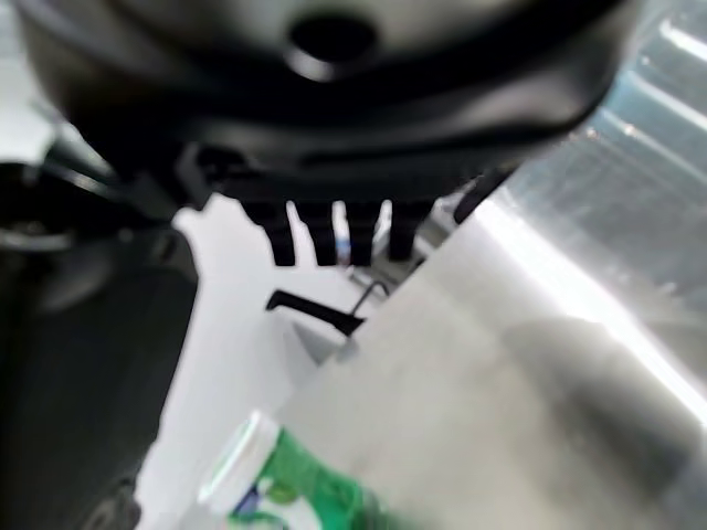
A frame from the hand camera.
Point [109, 453] lies at roughly 7.1 centimeters from the camera.
Point [669, 448] and point [86, 479] differ in depth, and the closer of them is point [86, 479].
Between point [86, 479] and point [445, 195], the distance is 9.9 centimeters.
